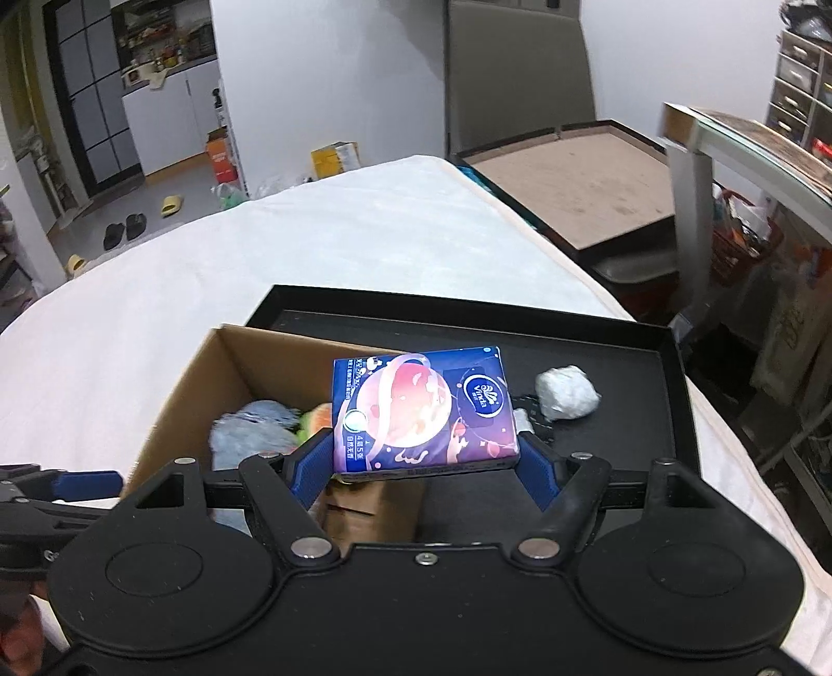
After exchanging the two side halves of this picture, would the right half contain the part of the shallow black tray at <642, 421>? no
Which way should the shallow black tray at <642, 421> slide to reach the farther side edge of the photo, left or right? left
